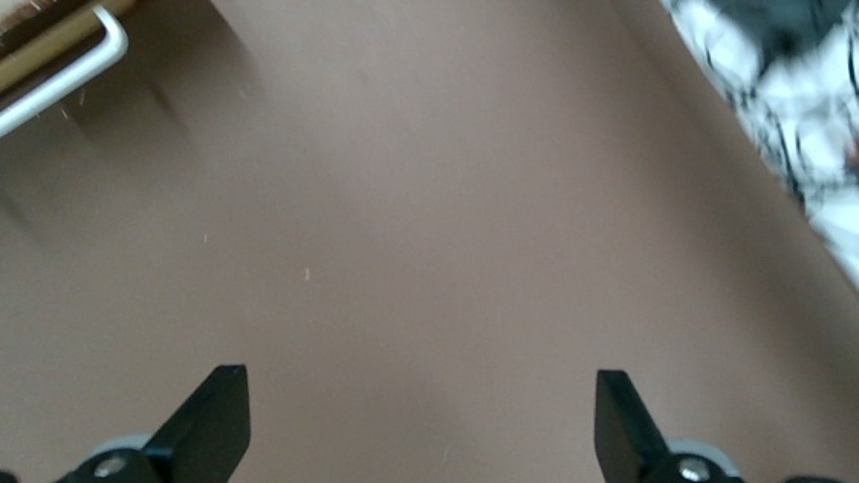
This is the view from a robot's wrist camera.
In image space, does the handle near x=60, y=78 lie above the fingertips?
Yes.
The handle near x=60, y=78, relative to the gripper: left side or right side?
From what I can see, left.
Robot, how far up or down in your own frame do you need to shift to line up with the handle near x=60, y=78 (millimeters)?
A correction of 94 millimeters up.
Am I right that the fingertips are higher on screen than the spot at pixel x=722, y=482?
Yes.
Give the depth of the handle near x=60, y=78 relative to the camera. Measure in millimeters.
Depth: 413 millimeters.
